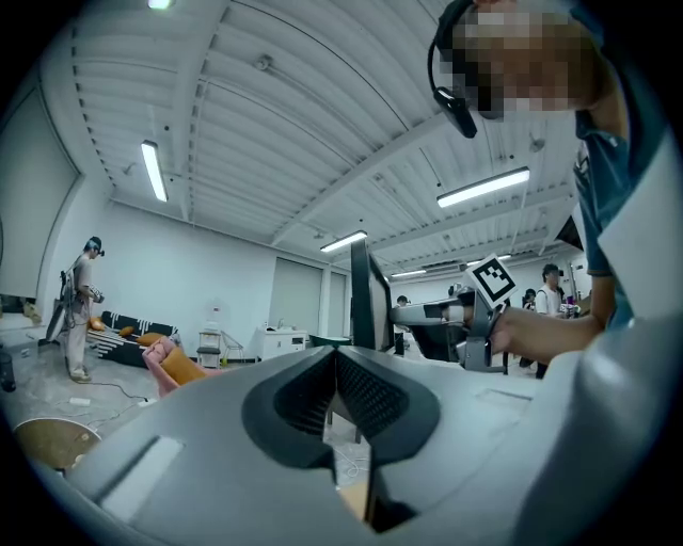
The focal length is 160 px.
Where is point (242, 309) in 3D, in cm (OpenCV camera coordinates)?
(-219.5, 86.4, 322.5)

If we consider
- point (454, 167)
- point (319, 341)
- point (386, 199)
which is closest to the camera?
point (454, 167)

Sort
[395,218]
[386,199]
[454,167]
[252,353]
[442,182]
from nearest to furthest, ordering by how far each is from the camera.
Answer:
[454,167] < [442,182] < [386,199] < [395,218] < [252,353]

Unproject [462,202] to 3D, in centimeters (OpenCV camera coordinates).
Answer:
(203.2, -116.0, 217.8)

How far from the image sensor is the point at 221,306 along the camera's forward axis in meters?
2.913

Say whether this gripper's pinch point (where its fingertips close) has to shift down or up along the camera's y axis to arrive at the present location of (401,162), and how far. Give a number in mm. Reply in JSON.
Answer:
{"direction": "up", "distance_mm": 1373}

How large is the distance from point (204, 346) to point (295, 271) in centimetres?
284.6

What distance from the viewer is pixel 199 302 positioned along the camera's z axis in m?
2.607

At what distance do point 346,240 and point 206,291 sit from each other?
10.048 feet

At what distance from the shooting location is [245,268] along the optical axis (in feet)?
11.278

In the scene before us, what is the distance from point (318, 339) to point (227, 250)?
3069mm

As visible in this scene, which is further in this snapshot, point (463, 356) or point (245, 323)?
point (245, 323)

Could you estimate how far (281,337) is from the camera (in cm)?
321.9

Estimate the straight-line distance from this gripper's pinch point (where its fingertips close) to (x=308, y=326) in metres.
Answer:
4.700

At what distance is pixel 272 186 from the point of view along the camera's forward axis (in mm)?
2093

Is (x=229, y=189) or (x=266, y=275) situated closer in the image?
(x=229, y=189)

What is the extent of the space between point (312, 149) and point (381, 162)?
0.792 metres

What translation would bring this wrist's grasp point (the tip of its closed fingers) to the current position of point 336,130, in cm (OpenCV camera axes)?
(-4.9, -148.8, 121.2)

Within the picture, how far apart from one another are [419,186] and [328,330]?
4.410m

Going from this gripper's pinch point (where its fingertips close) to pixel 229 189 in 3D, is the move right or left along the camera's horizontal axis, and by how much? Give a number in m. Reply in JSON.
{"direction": "left", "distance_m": 1.748}

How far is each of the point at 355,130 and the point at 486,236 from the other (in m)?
3.887

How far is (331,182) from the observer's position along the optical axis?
2060mm

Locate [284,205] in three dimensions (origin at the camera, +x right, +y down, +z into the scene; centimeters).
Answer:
(-96.2, -113.4, 254.7)

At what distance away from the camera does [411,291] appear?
19.270 ft

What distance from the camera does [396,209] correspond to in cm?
257.3

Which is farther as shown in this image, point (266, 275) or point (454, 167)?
point (266, 275)

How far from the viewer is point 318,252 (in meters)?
4.604
